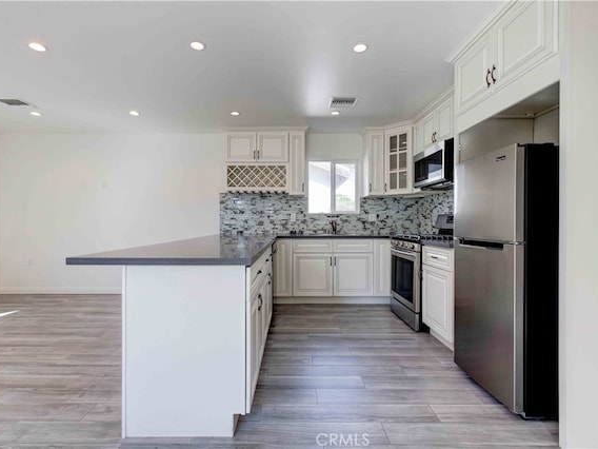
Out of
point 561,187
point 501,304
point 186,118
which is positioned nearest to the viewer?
point 561,187

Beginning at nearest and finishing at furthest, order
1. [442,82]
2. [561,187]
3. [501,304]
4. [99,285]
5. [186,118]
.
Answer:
[561,187], [501,304], [442,82], [186,118], [99,285]

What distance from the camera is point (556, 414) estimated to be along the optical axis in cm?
174

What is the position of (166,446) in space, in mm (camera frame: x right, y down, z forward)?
(-649, 1085, 1506)

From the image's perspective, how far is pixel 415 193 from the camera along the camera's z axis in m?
3.99

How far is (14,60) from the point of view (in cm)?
244

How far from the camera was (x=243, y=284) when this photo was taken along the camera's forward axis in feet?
5.13

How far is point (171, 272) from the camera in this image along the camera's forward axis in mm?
1546

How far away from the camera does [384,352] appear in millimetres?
2606

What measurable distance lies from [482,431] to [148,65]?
3.37 metres

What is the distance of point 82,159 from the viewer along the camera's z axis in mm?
4596

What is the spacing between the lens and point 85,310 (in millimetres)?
3752

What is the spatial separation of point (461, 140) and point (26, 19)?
3036 millimetres

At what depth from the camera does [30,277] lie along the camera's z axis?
180 inches

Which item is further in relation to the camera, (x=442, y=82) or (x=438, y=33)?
(x=442, y=82)

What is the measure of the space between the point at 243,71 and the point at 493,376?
112 inches

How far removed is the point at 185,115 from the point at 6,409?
10.4ft

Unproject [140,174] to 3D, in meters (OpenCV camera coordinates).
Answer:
(-2.40, -0.76, 4.63)

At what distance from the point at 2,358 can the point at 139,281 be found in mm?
1922

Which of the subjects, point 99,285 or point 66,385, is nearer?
point 66,385

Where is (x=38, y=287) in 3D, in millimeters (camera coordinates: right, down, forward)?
(-3931, 943, 4572)

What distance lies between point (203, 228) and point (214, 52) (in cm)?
279

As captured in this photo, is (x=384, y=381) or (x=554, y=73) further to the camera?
(x=384, y=381)
